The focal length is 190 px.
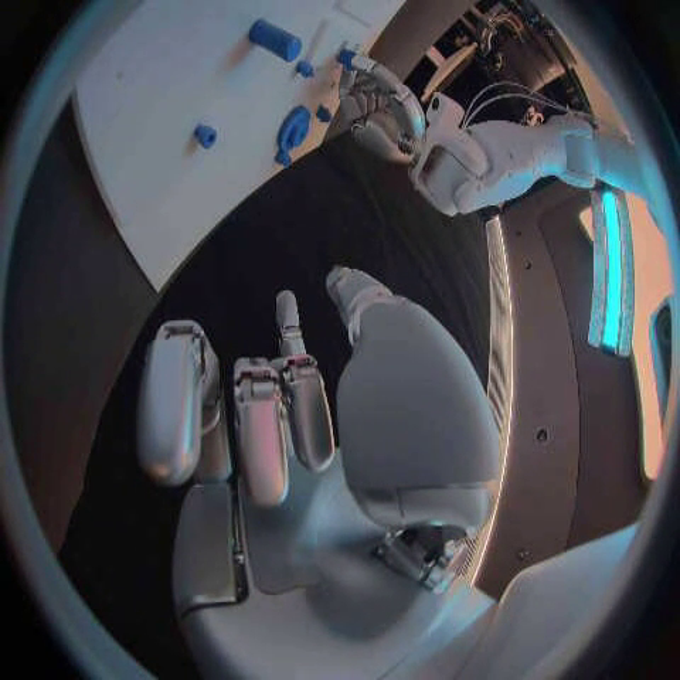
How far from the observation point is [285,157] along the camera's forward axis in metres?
0.231

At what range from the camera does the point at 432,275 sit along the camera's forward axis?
1173 millimetres
